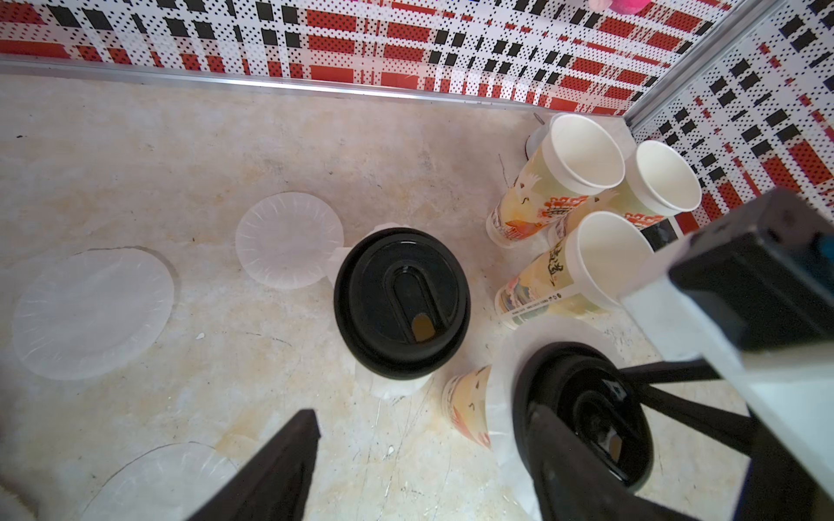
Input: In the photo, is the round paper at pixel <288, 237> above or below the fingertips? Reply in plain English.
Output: The round paper at pixel <288, 237> appears above the fingertips in the photo.
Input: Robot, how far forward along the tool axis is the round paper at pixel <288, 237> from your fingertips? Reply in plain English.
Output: The gripper's remaining advance to be level with the round paper at pixel <288, 237> is 262mm.
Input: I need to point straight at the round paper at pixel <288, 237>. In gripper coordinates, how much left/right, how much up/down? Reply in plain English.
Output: To center the round paper at pixel <288, 237> on the tool axis, the gripper moves 160mm to the left and 51mm down.
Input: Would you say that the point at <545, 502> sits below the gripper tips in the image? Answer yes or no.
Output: Yes.
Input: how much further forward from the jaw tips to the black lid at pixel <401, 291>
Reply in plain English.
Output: In the pointing direction, the distance still to close between the jaws and the black lid at pixel <401, 291> is 84mm.
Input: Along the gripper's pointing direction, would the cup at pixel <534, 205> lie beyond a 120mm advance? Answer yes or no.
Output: Yes
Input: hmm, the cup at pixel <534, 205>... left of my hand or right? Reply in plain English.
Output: Compared with the jaws, the cup at pixel <534, 205> is off to the right.
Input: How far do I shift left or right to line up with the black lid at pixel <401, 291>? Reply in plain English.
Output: In the left-right direction, the black lid at pixel <401, 291> is displaced from the claw by 12mm to the left.
